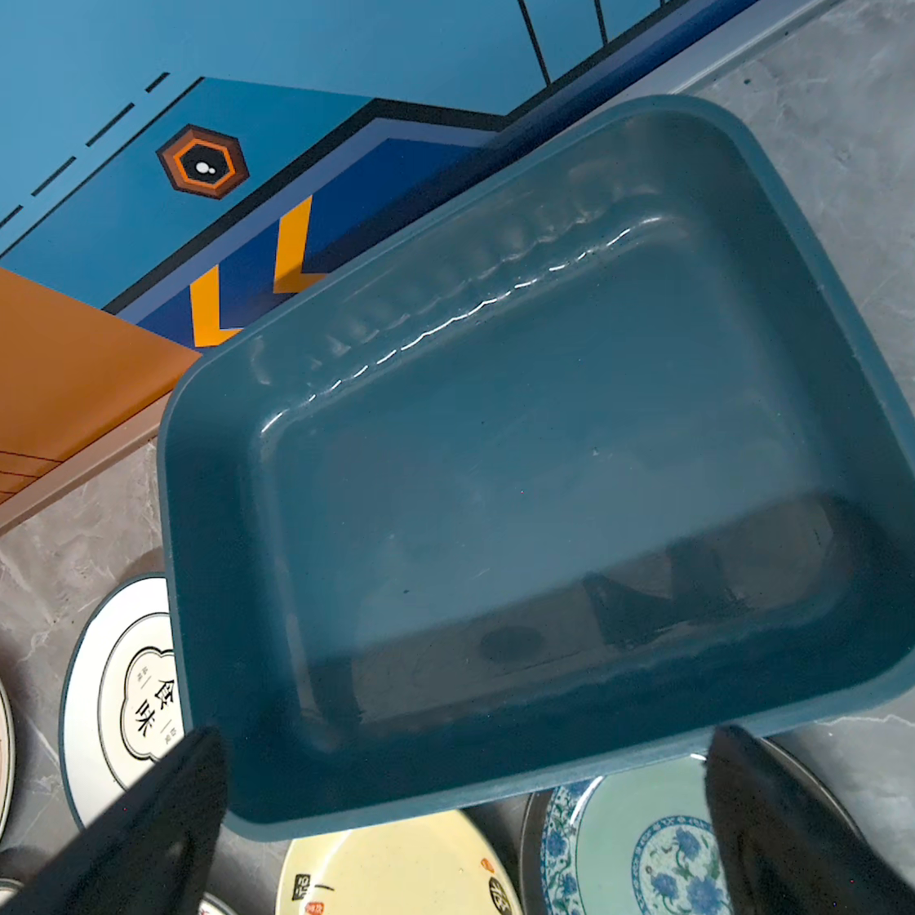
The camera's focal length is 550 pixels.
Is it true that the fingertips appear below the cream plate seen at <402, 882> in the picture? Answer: No.
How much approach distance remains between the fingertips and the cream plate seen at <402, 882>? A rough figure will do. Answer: 106 millimeters.
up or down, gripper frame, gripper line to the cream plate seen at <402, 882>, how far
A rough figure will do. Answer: 250 millimeters down.
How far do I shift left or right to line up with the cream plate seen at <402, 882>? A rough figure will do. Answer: 31 millimeters left.
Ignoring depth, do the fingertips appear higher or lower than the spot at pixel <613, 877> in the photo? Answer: Higher.
